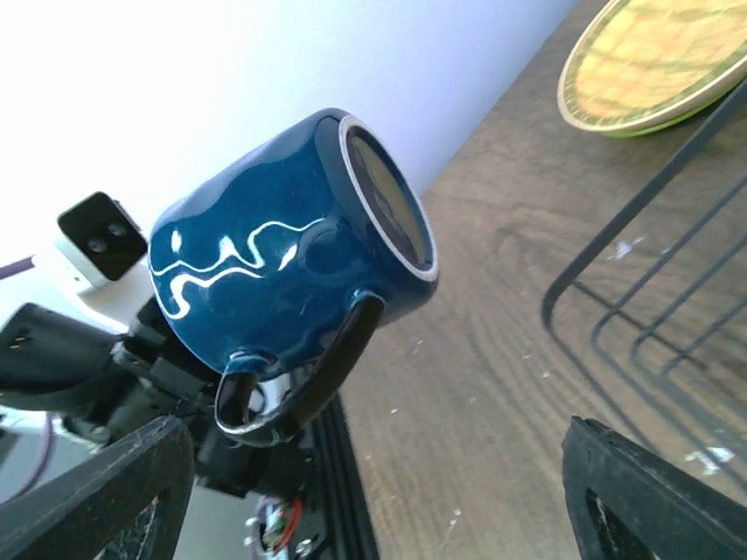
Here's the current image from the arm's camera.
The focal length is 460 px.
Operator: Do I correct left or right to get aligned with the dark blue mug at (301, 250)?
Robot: Left for the dark blue mug at (301, 250).
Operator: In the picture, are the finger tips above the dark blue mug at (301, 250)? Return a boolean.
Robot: False.
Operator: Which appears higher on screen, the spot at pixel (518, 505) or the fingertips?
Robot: In the picture, the fingertips appear higher than the spot at pixel (518, 505).
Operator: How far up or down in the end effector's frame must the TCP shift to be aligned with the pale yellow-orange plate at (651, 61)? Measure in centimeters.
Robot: Go 7.8 centimeters up.
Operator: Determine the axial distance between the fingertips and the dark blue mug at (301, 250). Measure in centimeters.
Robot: 6.2 centimeters along the approach axis.
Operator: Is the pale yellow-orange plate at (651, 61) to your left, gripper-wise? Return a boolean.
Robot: False
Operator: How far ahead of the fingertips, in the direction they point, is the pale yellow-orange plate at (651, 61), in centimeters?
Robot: 36.7 centimeters more.
